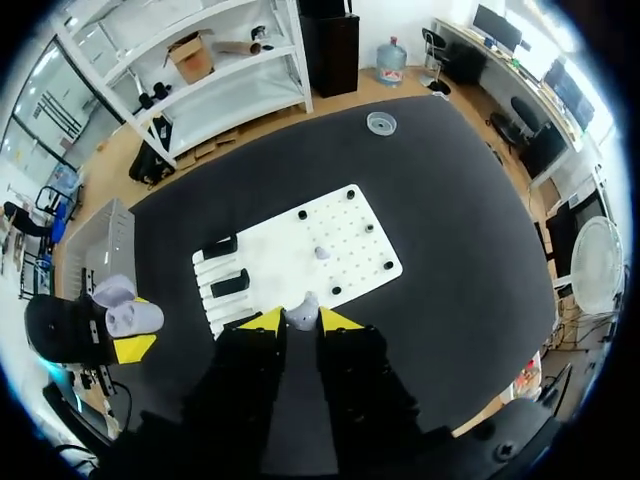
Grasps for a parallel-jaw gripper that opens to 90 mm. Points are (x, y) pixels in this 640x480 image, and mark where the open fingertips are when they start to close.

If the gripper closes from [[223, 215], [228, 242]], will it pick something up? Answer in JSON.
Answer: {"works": false, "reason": "finger_hits_object"}

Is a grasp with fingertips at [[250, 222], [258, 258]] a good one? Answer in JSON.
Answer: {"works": false, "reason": "misses"}

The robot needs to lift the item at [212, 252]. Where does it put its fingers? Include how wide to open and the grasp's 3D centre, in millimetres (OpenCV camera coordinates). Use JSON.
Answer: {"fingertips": [[224, 239], [228, 262]], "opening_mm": 41, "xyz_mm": [-127, 27, 314]}

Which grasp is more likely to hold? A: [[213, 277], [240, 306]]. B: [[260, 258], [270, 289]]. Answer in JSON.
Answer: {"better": "A", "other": "slips"}

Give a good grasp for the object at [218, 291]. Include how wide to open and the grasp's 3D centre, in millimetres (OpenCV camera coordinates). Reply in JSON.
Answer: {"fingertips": [[232, 273], [241, 300]], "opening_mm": 43, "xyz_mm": [-104, 78, 293]}

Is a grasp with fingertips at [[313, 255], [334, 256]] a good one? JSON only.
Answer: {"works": true}

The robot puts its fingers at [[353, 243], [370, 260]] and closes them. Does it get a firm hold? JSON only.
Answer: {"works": false, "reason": "misses"}

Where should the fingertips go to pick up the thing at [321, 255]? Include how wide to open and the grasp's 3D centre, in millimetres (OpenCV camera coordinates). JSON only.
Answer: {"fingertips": [[310, 259], [337, 254]], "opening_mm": 38, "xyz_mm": [22, 33, 294]}

